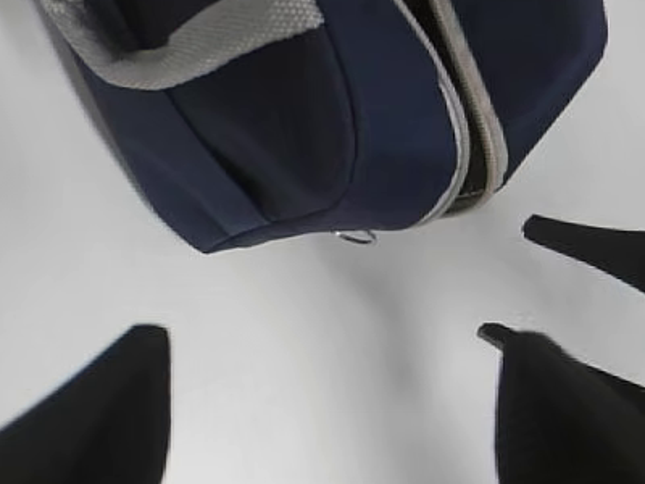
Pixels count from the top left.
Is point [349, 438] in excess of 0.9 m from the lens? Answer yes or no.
No
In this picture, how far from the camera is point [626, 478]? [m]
Looks like 0.081 m.
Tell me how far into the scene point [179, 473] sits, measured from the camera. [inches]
About 15.0 in.
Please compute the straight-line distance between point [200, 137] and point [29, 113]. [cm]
Estimated: 11.7 cm.
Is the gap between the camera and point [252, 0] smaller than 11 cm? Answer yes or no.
No
